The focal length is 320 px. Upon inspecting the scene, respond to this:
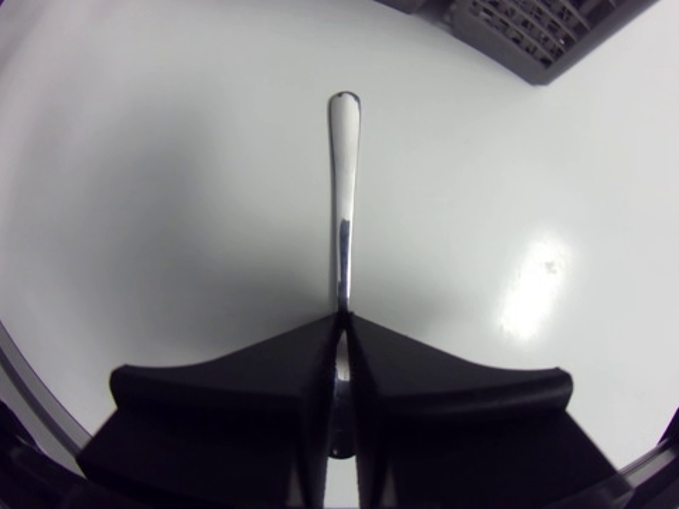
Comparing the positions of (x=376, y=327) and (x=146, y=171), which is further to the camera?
(x=146, y=171)

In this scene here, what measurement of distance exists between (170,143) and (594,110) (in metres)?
0.19

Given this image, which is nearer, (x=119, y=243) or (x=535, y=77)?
(x=535, y=77)

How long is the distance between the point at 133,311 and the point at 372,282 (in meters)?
0.11

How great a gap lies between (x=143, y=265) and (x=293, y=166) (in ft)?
0.25

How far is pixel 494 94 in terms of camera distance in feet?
0.35

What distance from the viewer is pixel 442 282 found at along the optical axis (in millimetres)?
113

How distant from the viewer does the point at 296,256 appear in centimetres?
11.5

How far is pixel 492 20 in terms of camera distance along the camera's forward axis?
0.271ft

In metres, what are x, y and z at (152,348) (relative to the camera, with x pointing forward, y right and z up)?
(0.123, -0.084, -0.043)

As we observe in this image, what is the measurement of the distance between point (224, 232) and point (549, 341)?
13.9 cm

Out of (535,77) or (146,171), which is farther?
(146,171)

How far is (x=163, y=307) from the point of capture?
0.12m

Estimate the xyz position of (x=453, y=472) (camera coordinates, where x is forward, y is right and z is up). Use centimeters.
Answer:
(4.0, 1.7, -3.4)

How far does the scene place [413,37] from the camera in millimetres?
106

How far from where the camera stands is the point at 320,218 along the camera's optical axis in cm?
11.4

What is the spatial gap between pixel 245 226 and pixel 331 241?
0.107 ft

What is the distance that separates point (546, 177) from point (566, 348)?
74mm

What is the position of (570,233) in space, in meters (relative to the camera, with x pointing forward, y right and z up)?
(0.108, 0.095, 0.007)

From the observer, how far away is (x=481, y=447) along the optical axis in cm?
4.3

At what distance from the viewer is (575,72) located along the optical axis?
10.2cm
